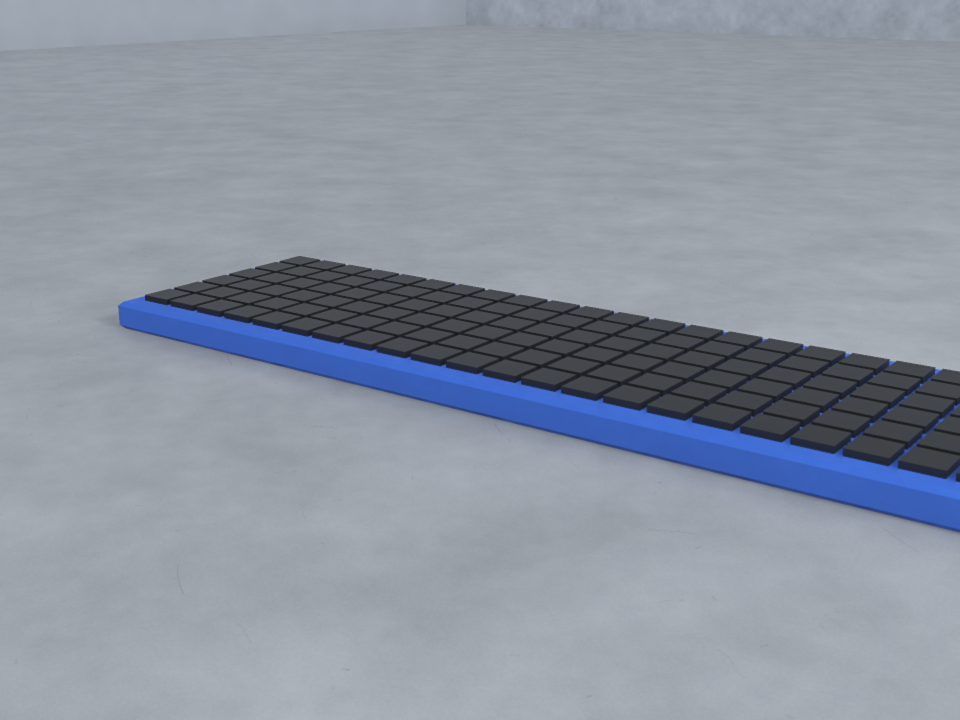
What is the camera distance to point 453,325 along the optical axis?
0.584 metres

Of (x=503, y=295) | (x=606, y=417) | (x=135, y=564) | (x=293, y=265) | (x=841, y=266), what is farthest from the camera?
(x=841, y=266)

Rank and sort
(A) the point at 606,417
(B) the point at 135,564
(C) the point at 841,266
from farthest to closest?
(C) the point at 841,266
(A) the point at 606,417
(B) the point at 135,564

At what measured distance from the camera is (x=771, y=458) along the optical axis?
0.442 metres

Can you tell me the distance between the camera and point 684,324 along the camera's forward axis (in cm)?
58.6

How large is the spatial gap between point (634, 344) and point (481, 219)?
0.380 meters

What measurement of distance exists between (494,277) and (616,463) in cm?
29.5

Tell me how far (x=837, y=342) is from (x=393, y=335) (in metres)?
0.217

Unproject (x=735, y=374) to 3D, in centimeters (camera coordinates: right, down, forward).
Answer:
(10.3, 0.6, 51.3)

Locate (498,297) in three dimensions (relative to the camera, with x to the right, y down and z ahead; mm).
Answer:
(9, -31, 633)

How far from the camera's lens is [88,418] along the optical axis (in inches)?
20.23

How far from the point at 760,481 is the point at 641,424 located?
0.161ft

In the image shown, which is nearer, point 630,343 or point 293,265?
point 630,343

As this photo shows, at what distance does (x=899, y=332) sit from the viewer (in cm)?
63.4

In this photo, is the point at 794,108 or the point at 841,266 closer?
the point at 841,266

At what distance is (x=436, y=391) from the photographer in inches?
20.70

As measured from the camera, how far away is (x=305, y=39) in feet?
10.339

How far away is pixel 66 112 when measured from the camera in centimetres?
158.6

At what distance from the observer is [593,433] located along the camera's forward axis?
48.4 cm

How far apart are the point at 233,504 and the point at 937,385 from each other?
274 mm

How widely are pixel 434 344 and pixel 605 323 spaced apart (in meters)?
0.083

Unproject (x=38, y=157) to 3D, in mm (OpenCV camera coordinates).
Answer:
(-421, -193, 1214)
